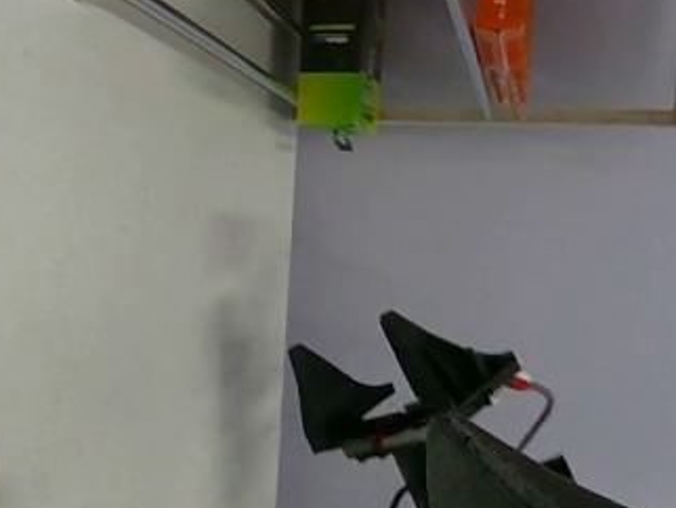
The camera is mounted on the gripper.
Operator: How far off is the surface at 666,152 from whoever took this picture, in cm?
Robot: 83.7 centimetres
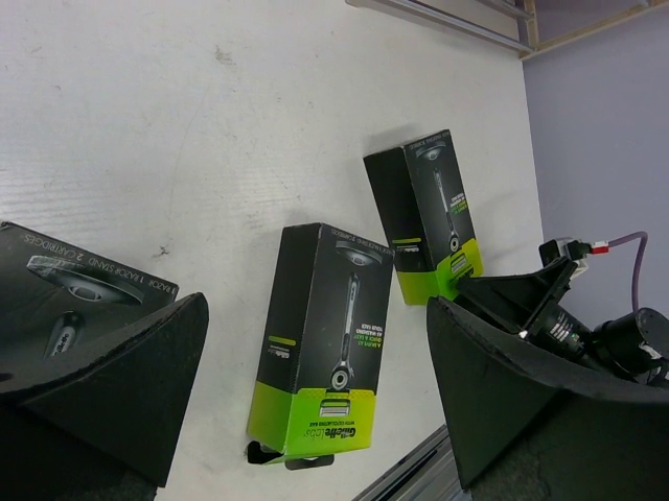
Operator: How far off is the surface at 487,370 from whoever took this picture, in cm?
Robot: 9.4 centimetres
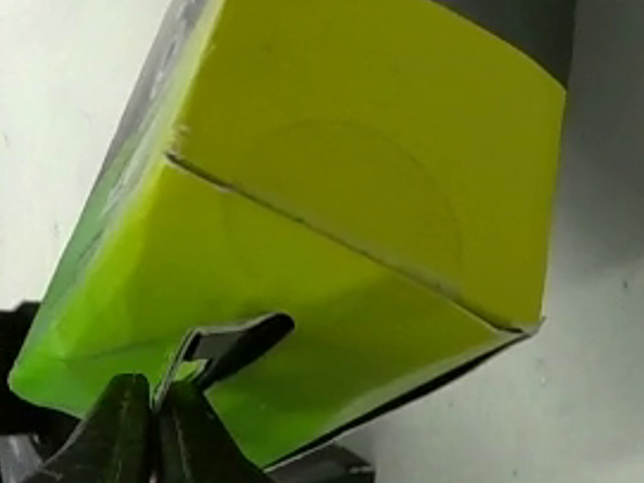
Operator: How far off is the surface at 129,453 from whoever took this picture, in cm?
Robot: 10.7 centimetres
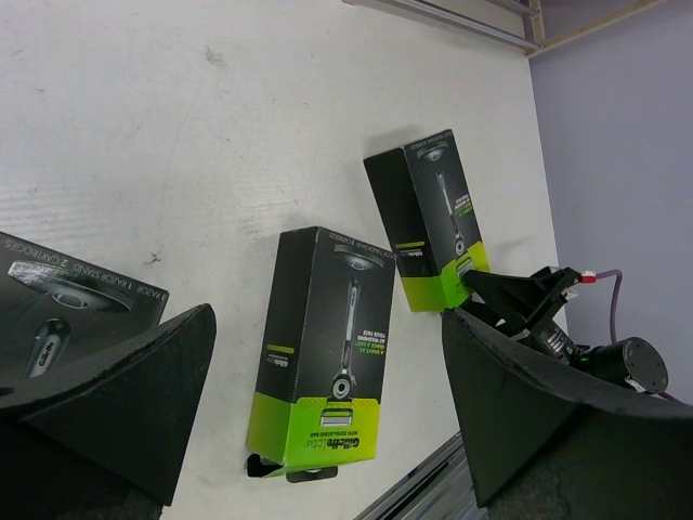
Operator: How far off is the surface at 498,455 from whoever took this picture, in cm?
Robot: 9.8 centimetres
